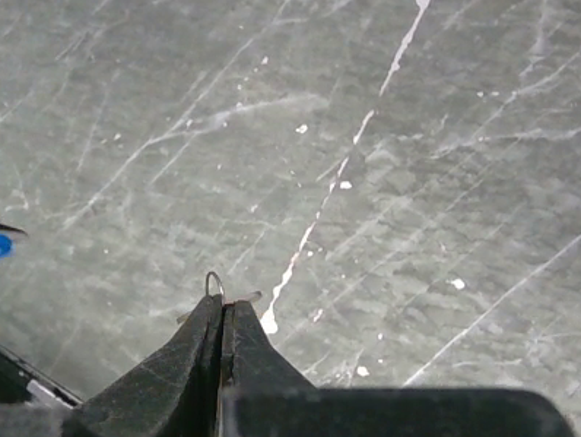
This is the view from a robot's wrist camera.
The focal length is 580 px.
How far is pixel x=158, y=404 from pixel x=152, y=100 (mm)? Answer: ~454 mm
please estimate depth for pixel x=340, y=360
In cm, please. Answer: ~43.1 cm
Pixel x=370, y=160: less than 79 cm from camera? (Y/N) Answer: Y
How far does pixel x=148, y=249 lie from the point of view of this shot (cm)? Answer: ~47.6 cm
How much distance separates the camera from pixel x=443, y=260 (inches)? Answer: ~17.0 in
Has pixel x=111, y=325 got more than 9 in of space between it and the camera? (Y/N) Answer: Y
